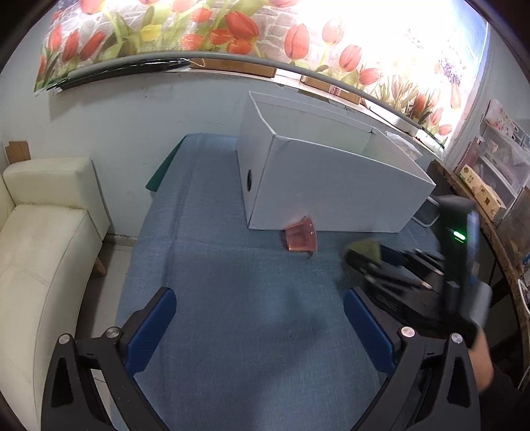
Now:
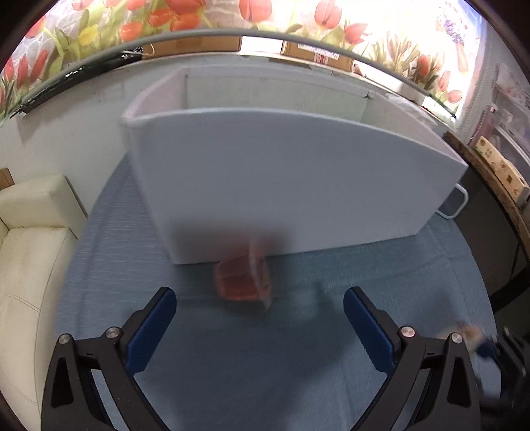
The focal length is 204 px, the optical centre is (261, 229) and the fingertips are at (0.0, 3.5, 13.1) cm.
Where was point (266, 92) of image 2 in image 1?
[302, 122]
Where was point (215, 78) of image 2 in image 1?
[270, 105]
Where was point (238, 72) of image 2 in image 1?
[286, 104]
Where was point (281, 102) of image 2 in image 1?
[311, 130]
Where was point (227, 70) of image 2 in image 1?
[278, 100]
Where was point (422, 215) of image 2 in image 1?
[402, 217]
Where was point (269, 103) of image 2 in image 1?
[302, 130]
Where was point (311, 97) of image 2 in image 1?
[331, 129]
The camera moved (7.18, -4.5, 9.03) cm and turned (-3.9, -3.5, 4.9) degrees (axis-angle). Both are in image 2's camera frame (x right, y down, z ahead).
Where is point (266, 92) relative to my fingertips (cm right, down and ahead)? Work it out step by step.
Match in image 1: (302, 122)
Lens distortion: too large to triangulate
Estimated depth ≈ 23.2 cm
Right of the camera ≈ 0.7 cm
Down from the camera ≈ -18.4 cm
Offset = (right, down, depth) − fingertips = (0.7, -18.4, 23.2) − (0.0, 3.5, 13.1) = (0.7, -21.9, 10.1) cm
Would closing now pinch that exact spot? no
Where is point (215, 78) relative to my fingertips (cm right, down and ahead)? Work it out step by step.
Match in image 1: (270, 105)
Lens distortion: too large to triangulate
Estimated depth ≈ 20.3 cm
Right of the camera ≈ -5.8 cm
Down from the camera ≈ -19.2 cm
Offset = (right, down, depth) − fingertips = (-5.8, -19.2, 20.3) − (0.0, 3.5, 13.1) = (-5.8, -22.7, 7.2) cm
Would closing now pinch that exact spot? no
